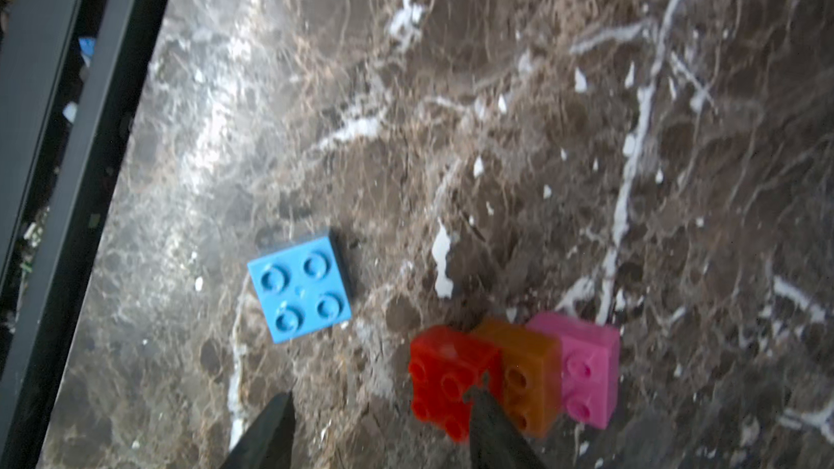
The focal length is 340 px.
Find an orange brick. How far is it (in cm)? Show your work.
Position in the image: (531, 350)
Edges: (503, 381), (561, 356)
Size in the image = sqrt((561 - 503)^2 + (381 - 356)^2) = 63 px
Actual size: about 2.5 cm
Depth = focal length * actual size / size in the image = 340 * 2.5 / 63 = 13.5 cm
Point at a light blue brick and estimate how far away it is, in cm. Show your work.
Position in the image: (296, 276)
Edges: (260, 303), (344, 274)
Size in the image = sqrt((344 - 260)^2 + (303 - 274)^2) = 89 px
Actual size: about 3.3 cm
Depth = focal length * actual size / size in the image = 340 * 3.3 / 89 = 12.6 cm
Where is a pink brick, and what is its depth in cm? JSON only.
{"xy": [589, 342], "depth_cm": 13.3}
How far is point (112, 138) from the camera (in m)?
0.14
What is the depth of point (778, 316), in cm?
17.4
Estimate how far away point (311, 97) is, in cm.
13.9
